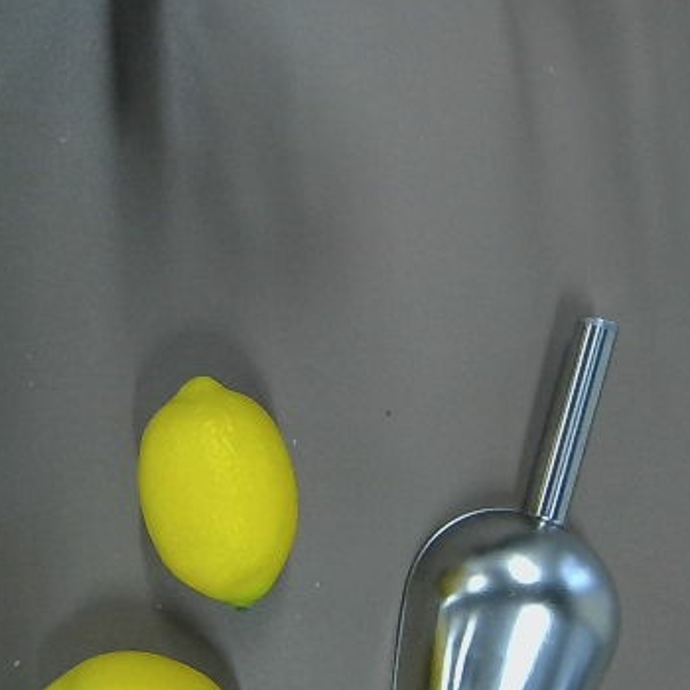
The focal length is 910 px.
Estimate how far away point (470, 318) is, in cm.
43.1
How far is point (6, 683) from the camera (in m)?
0.39
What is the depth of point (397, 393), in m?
0.42
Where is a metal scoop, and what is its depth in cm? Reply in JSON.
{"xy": [509, 600], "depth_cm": 39.1}
